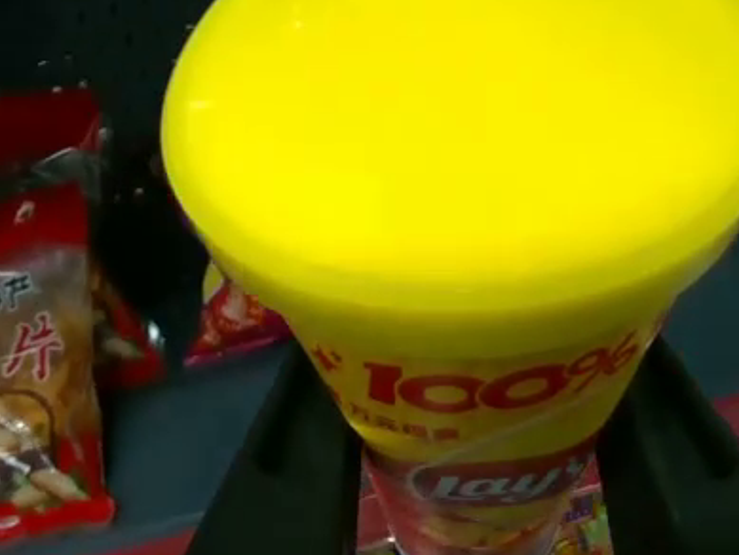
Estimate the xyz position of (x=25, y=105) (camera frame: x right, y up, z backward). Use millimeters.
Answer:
(-290, 144, -552)

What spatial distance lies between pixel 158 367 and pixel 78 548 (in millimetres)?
174

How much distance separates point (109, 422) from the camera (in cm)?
49.8

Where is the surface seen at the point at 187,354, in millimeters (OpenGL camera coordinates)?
(-155, -67, -537)

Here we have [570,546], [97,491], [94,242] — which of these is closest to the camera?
[97,491]

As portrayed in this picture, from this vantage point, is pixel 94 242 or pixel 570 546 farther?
pixel 570 546

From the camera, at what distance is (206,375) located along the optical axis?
519 millimetres

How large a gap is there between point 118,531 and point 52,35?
39.5 centimetres

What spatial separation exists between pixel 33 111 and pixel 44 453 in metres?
0.299

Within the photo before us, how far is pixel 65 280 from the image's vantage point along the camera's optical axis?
493mm

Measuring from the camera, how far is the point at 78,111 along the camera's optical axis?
0.554 meters

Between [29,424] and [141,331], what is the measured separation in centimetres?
13.9

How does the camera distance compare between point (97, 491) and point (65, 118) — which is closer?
point (97, 491)

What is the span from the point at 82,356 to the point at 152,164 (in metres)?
0.181

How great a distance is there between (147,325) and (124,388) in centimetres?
5.8

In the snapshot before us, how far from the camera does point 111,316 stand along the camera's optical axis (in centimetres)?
53.9

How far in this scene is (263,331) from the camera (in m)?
0.513

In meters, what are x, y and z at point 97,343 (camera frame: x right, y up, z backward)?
(-0.226, -0.056, -0.529)

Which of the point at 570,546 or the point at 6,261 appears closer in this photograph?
the point at 6,261

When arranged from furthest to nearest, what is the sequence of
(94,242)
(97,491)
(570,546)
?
(570,546), (94,242), (97,491)

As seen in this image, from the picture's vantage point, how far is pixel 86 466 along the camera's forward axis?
1.405 feet

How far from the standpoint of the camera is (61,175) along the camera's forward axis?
21.34 inches

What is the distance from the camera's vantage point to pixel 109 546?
39.1cm
